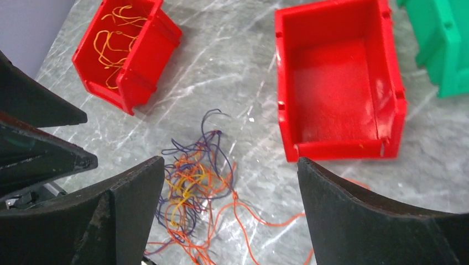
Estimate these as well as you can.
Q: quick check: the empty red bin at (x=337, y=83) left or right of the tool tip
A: Right.
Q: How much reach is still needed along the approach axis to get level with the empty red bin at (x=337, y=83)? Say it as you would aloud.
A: Seven inches.
